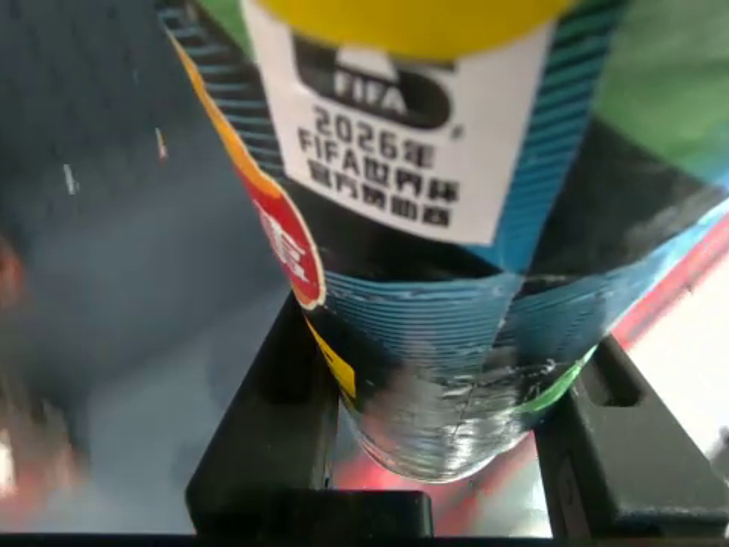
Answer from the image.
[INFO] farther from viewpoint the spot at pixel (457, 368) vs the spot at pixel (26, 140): the spot at pixel (26, 140)
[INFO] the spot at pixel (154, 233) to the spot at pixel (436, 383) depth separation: 317 millimeters
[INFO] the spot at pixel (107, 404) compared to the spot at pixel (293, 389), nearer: the spot at pixel (293, 389)
